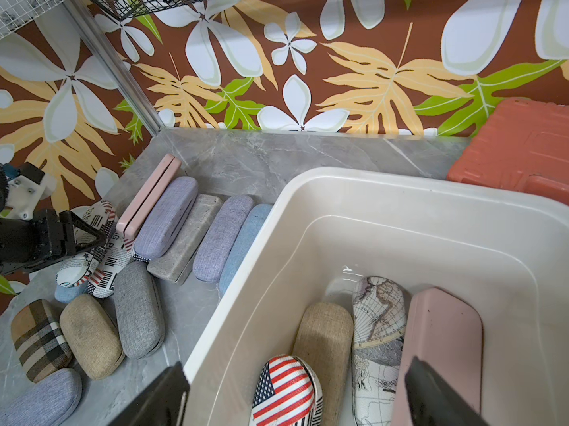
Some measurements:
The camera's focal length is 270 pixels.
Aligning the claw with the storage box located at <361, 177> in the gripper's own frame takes 6.5 centimetres to the right and 1.9 centimetres up.
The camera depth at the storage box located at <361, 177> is 24.2 centimetres.
